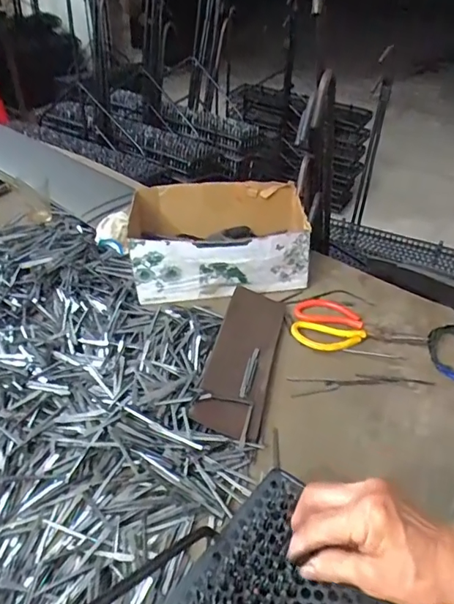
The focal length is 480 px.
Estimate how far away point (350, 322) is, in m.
0.73
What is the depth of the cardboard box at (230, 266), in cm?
82.4
